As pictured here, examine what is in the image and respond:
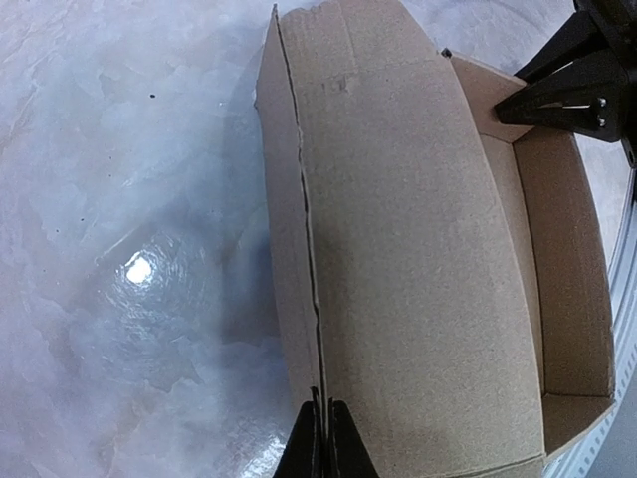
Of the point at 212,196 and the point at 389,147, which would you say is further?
the point at 212,196

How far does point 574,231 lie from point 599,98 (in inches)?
3.11

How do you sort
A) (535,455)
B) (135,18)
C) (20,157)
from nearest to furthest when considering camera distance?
1. (535,455)
2. (20,157)
3. (135,18)

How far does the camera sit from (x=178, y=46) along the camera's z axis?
0.152 m

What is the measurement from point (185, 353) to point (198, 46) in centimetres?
15.0

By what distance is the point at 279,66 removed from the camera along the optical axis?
0.443 feet

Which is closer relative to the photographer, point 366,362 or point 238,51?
point 366,362

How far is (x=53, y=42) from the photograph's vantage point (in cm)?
13.0

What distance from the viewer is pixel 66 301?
126 mm

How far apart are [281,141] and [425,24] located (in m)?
0.157

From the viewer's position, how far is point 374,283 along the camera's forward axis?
118 mm

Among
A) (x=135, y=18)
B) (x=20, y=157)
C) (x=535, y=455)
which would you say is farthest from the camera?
(x=135, y=18)

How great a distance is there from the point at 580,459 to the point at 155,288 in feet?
1.208

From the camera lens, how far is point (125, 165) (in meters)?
0.141

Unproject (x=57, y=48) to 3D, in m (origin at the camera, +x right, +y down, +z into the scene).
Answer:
(-0.140, -0.102, 0.131)

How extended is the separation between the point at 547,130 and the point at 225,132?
187 mm

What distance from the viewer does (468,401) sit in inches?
4.20

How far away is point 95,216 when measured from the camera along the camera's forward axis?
0.134 meters

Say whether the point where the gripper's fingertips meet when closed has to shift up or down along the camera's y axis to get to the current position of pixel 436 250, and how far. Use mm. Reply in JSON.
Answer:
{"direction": "up", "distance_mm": 47}

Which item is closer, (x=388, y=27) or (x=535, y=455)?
(x=535, y=455)

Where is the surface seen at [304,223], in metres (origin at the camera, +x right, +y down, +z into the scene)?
(-0.005, -0.005, 0.115)

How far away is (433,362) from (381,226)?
51 millimetres

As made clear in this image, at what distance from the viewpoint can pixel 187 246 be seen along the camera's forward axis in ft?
0.480

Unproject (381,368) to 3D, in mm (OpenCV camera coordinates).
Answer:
(21, 43, 111)

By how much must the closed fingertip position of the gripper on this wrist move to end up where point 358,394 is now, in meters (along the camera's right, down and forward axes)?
(0.012, 0.001, 0.015)

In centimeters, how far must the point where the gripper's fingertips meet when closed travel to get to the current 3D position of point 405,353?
3.5

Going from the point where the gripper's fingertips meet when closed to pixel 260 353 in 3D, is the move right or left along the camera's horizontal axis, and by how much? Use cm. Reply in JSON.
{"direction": "left", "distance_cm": 2.8}
